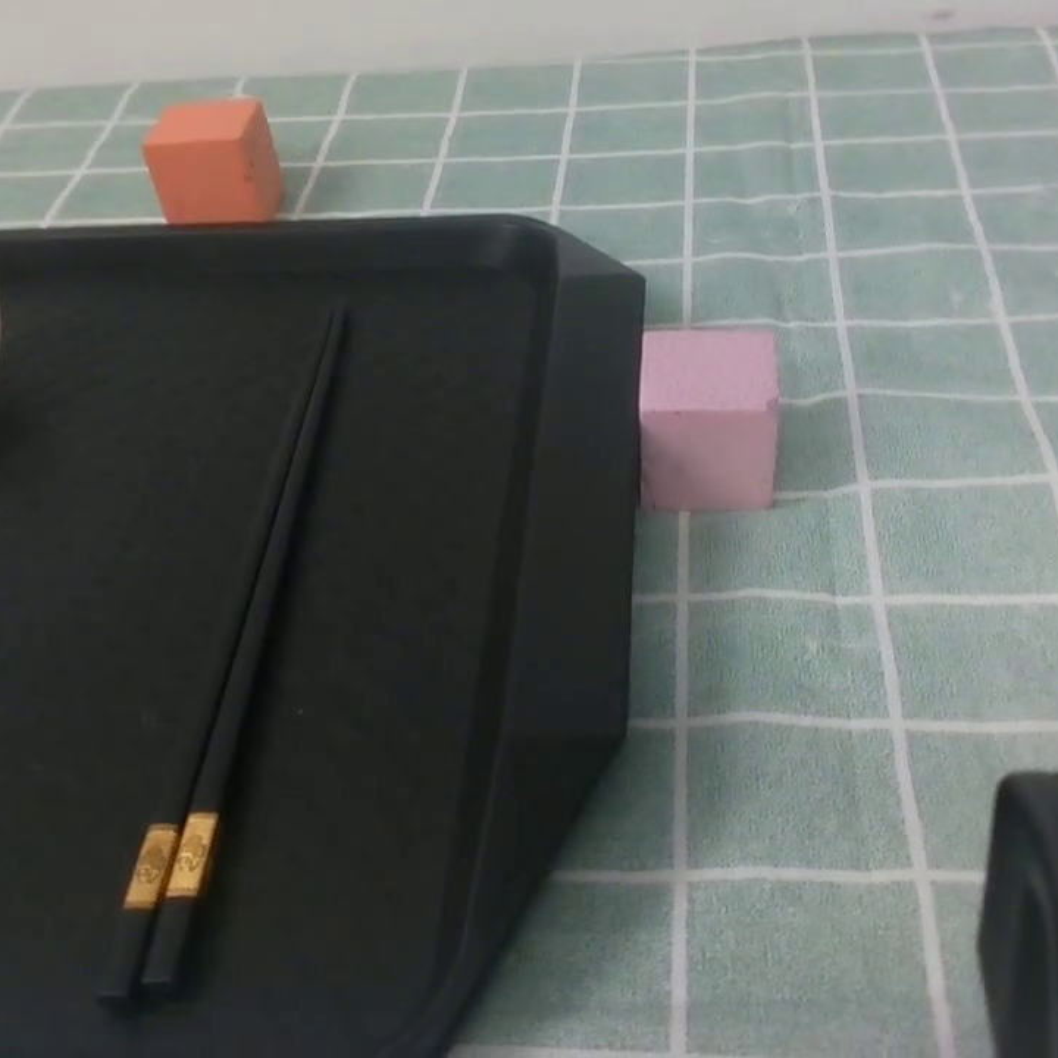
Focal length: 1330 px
Which side of the frame should the arm head for if it wants to touch the black tray at pixel (38,825): left or right?
1. left
2. right
1. left
The pale pink cube at pixel (707,418) would end up on which side, left or right, if the picture were turned through 180°?
1. left
2. right
1. left
